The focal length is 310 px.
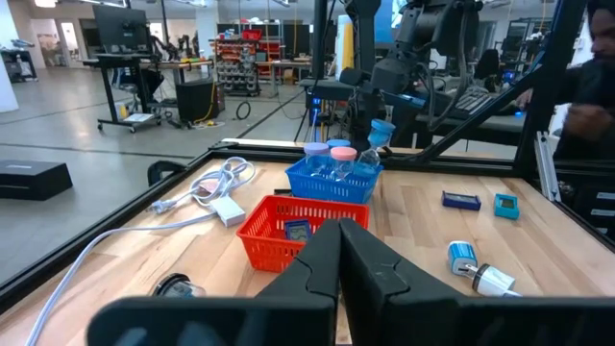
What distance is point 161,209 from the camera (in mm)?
522

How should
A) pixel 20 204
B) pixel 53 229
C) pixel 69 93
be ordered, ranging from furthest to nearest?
pixel 69 93 → pixel 20 204 → pixel 53 229

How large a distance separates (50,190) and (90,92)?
12.374 feet

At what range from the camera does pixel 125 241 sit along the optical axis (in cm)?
44.7

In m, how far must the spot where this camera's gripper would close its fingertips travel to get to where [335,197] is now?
0.429

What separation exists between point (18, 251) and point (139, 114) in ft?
9.253

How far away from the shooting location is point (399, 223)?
504mm

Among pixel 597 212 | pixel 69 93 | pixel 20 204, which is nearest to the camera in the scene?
pixel 597 212

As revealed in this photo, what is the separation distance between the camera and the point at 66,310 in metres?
0.329

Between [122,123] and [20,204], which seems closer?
[20,204]

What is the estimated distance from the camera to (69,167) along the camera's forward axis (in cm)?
297.9

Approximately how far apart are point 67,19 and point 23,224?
4317 mm

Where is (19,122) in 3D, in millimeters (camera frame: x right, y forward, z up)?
(-4117, 4366, 756)

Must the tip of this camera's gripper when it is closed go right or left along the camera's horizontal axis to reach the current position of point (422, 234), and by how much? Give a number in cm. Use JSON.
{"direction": "right", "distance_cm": 16.0}

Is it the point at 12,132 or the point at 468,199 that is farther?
the point at 12,132

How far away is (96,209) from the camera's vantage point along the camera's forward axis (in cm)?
226.2

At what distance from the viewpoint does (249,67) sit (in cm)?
494.3

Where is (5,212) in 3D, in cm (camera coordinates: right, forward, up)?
(-217.8, 220.2, -26.4)

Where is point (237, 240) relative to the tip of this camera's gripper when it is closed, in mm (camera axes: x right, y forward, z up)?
(-116, 343, -75)

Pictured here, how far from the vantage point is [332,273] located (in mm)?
66

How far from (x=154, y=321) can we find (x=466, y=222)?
21.69 inches

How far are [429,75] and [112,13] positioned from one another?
165.04 inches

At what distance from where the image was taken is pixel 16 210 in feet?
7.370

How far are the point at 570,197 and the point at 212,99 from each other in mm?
4398

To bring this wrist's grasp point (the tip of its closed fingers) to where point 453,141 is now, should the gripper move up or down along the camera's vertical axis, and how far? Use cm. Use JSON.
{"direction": "up", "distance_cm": 9.5}

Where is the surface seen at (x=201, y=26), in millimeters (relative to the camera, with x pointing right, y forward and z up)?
(-1666, 4726, 2284)

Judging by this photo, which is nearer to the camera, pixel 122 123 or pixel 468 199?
pixel 468 199
